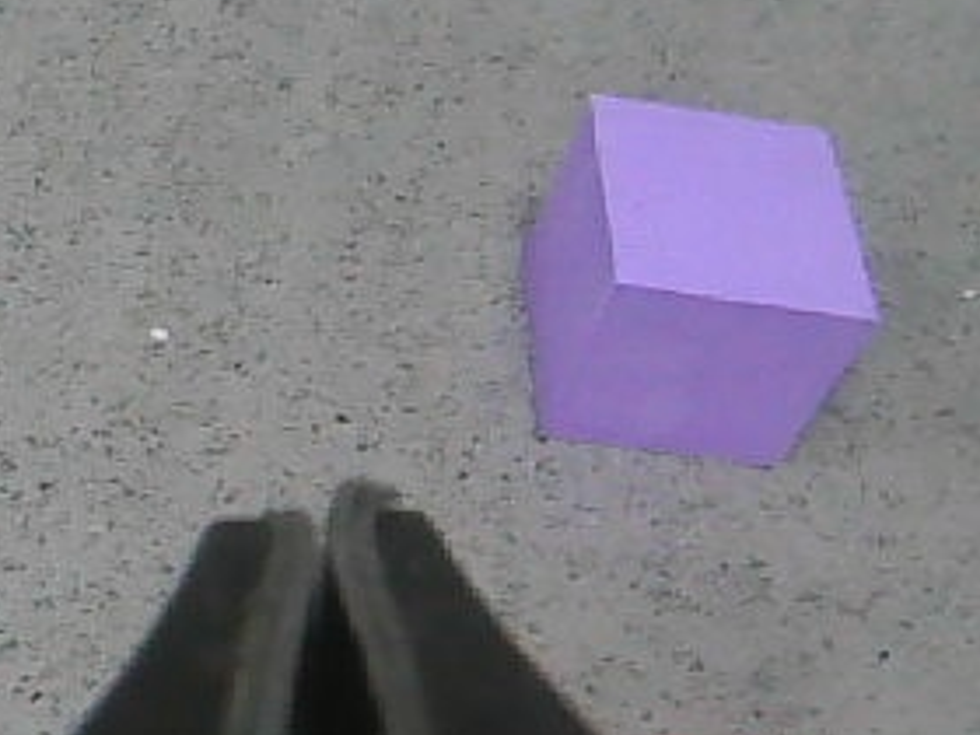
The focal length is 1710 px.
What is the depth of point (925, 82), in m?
0.54
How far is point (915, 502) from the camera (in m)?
0.43
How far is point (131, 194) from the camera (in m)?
0.45
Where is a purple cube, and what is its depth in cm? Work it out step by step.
Location: (705, 309)
Edges: (678, 450), (725, 117)
Apparent span = √((725 - 678)² + (450 - 117)²) = 336 px
Actual span ≈ 8.1 cm
Distance from the camera = focal length · actual span / apparent span = 1710 · 8.1 / 336 = 41.2 cm
